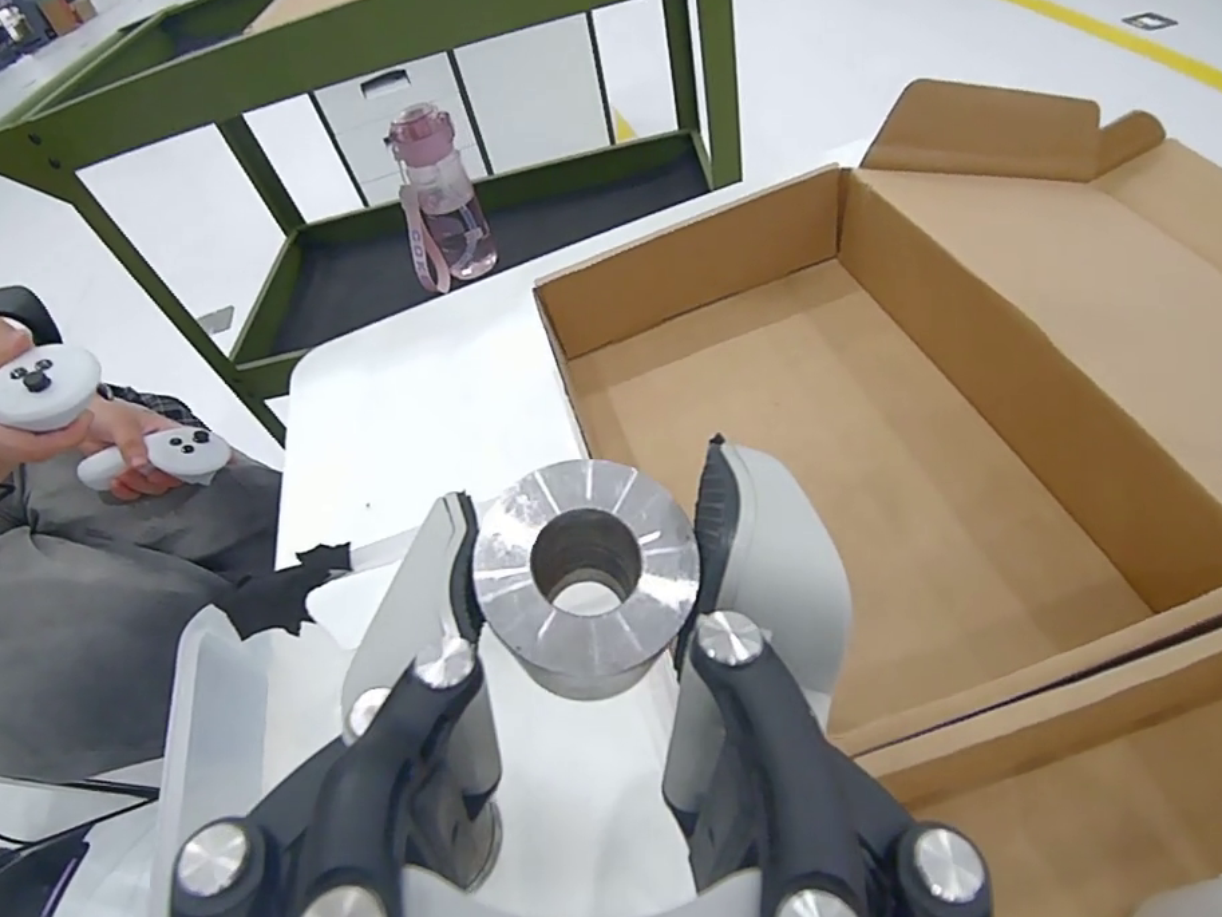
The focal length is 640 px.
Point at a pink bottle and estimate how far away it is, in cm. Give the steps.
Position in the image: (441, 196)
Endpoints: (402, 208), (473, 183)
Size in pixels = sqrt((473 - 402)^2 + (208 - 183)^2) = 75 px
Actual size ≈ 9.6 cm
Distance from the camera = focal length * actual size / size in pixels = 640 * 9.6 / 75 = 81.9 cm
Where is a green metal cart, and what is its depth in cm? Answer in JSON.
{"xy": [714, 31], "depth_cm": 52.2}
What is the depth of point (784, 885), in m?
0.06
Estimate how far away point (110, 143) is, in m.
0.58
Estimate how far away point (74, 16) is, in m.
4.33
